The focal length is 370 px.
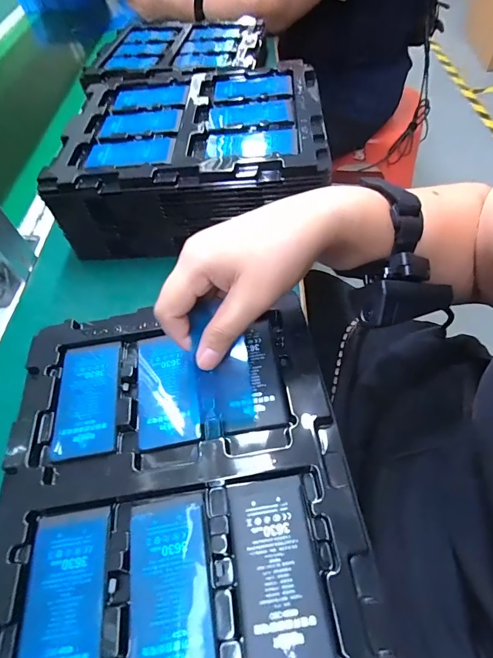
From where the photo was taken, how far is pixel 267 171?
33.8 cm

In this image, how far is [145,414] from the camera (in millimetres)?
260

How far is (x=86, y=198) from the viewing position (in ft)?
1.169

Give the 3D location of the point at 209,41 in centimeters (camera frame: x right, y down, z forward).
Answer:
(-6.3, -48.6, 62.7)

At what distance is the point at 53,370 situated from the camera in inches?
11.18

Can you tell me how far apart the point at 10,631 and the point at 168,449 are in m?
0.119

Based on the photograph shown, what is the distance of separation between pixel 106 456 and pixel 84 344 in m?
0.095

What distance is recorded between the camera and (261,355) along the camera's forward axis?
0.278m

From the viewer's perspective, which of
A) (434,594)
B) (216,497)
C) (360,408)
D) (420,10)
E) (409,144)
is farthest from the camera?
(409,144)

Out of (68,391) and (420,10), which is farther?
(420,10)

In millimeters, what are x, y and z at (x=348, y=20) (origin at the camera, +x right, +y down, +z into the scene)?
(237, -715, 859)

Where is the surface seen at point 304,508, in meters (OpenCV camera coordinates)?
(0.034, 0.105, 0.216)

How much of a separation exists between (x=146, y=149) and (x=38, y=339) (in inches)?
8.41

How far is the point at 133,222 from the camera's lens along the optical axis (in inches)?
14.91

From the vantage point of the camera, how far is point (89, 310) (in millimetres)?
378

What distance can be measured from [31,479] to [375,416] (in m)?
0.323

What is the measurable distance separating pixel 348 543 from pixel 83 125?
0.460m

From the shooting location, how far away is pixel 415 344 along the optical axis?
0.414 m

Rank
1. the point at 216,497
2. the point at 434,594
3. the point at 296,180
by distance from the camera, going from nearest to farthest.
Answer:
the point at 216,497 < the point at 434,594 < the point at 296,180

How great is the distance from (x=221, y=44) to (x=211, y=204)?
450 mm

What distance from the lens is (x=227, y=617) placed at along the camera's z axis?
0.189 m

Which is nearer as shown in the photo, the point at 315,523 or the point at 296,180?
the point at 315,523

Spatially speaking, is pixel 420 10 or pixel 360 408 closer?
pixel 360 408
